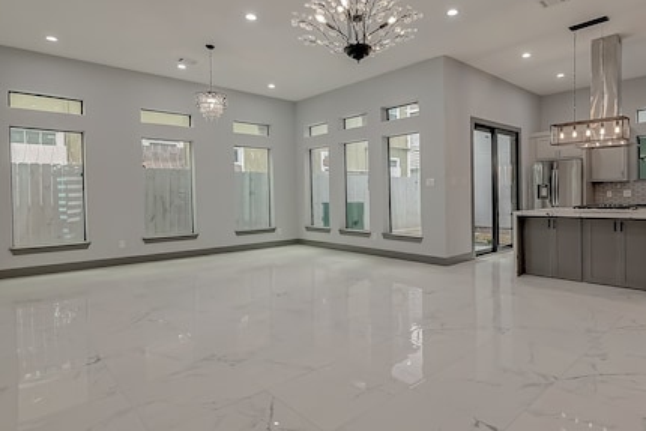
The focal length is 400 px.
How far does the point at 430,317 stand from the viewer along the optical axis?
381cm

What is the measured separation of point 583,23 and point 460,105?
2128mm

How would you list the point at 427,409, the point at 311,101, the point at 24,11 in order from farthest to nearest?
the point at 311,101 → the point at 24,11 → the point at 427,409

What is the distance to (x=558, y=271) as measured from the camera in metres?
5.06

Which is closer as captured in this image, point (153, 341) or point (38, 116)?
point (153, 341)

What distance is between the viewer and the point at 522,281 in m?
5.06

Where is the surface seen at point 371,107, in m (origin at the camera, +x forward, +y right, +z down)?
(7.56, 0.97, -2.08)

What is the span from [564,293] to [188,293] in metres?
4.49

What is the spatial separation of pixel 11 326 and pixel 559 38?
7380 millimetres

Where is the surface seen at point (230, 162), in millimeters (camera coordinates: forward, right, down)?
(8675, -1863, -1115)

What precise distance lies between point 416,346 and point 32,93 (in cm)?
698

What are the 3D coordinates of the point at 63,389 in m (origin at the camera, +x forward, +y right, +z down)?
(2.83, -1.61, 1.10)

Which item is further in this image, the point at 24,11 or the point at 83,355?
the point at 24,11

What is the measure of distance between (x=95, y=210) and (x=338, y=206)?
171 inches

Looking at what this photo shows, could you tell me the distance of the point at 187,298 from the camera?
16.5 ft

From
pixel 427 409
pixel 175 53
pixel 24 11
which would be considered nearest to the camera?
pixel 427 409

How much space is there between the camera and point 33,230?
6942mm

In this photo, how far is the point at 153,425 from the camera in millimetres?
2292

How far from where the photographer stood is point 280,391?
257 cm

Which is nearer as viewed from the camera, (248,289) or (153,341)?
(153,341)

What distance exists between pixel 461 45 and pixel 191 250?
6.17m

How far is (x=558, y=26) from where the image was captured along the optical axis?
4.95m

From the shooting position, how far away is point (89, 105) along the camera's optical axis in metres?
7.16
